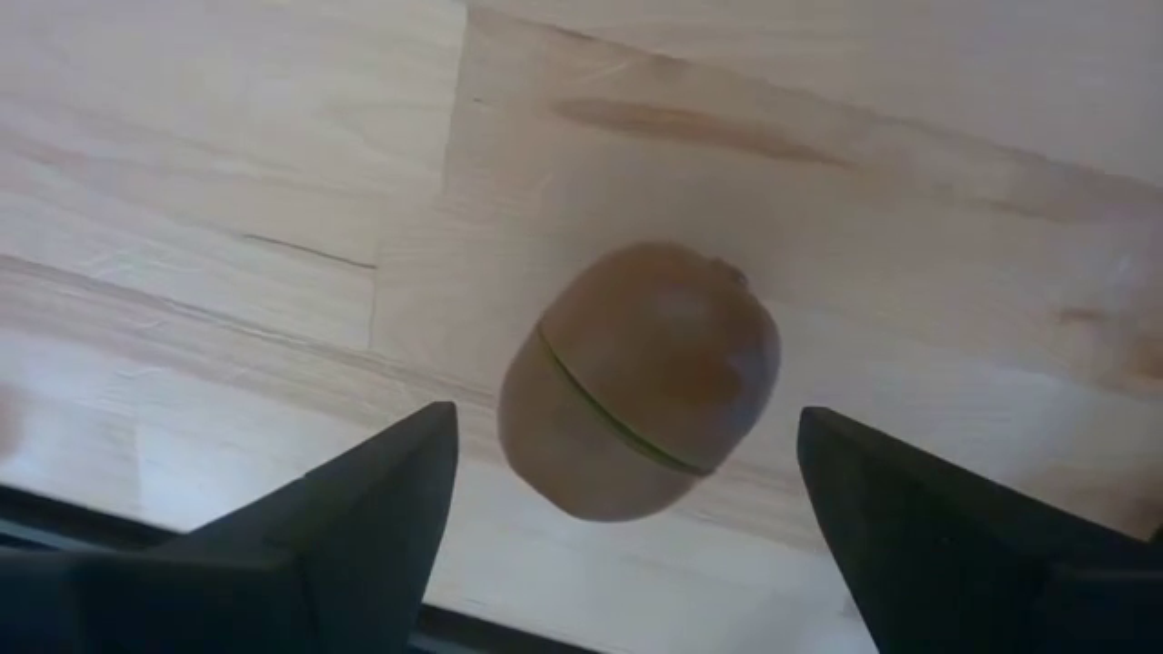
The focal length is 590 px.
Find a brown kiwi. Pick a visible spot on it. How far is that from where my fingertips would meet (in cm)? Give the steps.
Where the fingertips would meet: at (639, 429), depth ≈ 10.9 cm
Brown kiwi: at (640, 380), depth ≈ 11.4 cm
Forward = object depth - fingertip depth = 11.4 - 10.9 = 0.5 cm
Right of the fingertips ≈ 0.1 cm
Down from the fingertips ≈ -0.9 cm
Straight-line distance = √(forward² + right² + down²) = √(0.5² + 0.1² + (-0.9)²) = 1.0 cm
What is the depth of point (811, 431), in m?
0.10
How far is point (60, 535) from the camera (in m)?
0.21
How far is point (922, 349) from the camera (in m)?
0.14
